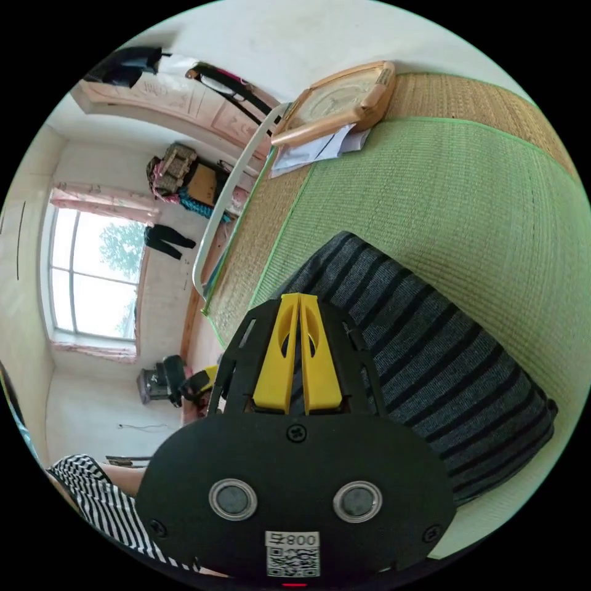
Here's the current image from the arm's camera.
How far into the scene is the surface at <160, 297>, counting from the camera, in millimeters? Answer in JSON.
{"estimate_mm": 2588}
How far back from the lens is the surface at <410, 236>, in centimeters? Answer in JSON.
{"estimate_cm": 24.1}
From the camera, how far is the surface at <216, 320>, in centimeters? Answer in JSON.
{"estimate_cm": 67.4}
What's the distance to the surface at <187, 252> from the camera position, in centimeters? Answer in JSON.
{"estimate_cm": 261.0}
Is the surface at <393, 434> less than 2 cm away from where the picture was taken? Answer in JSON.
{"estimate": false}
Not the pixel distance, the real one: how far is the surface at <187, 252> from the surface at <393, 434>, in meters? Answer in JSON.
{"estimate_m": 3.370}
